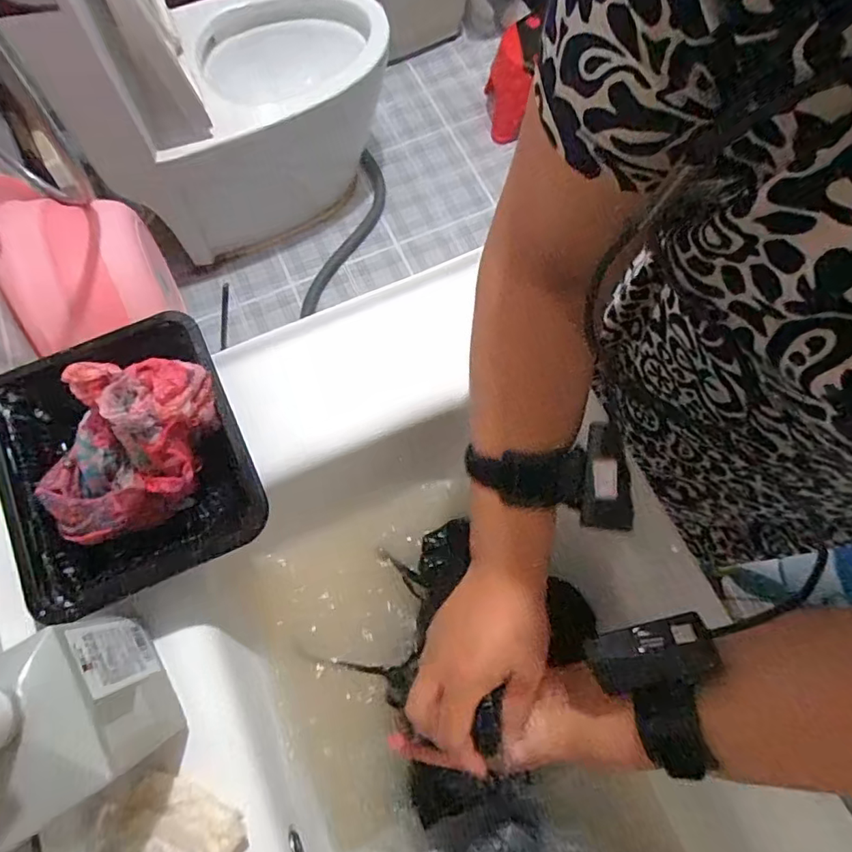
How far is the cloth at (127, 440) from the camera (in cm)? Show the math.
Edges: (97, 362), (97, 545)
Real size ≈ 13.2 cm
Size in the image = 545 - 362 = 183 px
Focal length ≈ 530 px
Distance from the camera = focal length × real size / size in the image = 530 × 13.2 / 183 = 38.2 cm
